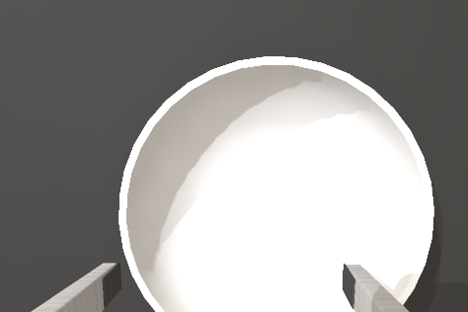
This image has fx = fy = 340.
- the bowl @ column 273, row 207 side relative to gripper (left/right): Right.
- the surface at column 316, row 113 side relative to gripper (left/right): Right.
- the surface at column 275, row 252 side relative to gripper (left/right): Right.
